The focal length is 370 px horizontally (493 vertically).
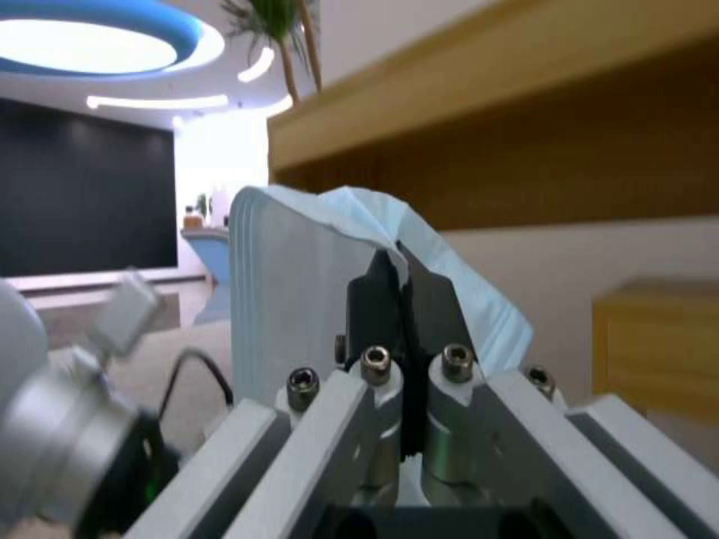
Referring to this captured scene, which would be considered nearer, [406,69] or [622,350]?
[622,350]

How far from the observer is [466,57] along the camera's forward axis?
472 mm

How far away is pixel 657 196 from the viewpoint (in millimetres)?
568

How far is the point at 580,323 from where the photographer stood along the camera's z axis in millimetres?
907

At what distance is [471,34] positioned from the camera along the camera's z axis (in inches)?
18.31

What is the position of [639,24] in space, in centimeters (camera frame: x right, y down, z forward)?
(26.9, -17.8, 34.9)

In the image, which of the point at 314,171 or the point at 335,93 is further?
the point at 314,171

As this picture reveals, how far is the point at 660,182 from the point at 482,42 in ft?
1.147

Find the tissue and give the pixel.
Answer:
[299, 285]

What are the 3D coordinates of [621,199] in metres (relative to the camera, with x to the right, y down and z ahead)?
(0.432, -0.087, 0.600)

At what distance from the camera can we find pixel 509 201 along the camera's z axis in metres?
0.723

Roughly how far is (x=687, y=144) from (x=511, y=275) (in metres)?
0.503

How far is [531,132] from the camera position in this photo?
0.679m

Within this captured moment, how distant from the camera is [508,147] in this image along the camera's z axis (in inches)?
28.04

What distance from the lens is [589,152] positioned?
62.2 cm

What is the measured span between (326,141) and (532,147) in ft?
1.265

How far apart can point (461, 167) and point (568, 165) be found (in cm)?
20.9
